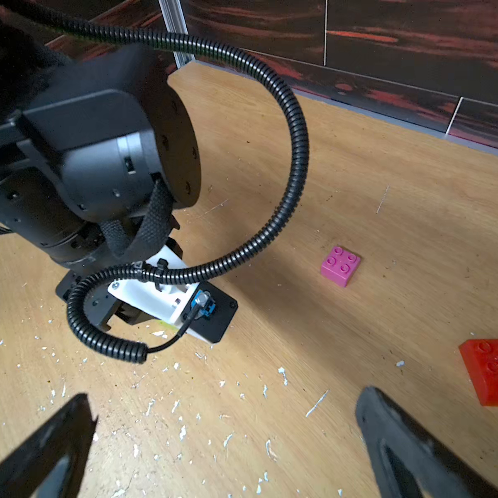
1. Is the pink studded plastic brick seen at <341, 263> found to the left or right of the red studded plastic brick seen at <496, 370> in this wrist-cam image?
Left
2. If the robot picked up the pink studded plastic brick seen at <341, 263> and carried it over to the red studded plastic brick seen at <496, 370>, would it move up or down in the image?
Down
